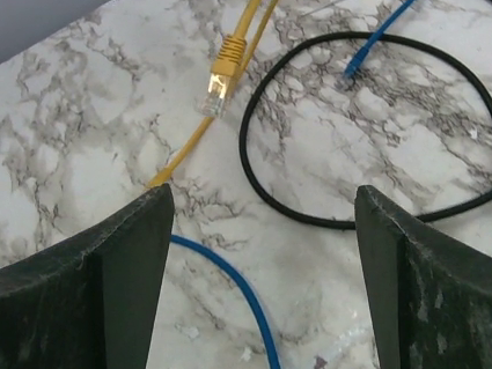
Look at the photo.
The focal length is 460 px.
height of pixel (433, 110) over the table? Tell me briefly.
It's 0.000 m up.
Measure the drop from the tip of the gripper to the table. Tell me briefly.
I'd estimate 0.164 m.
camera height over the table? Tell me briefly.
It's 0.288 m up.
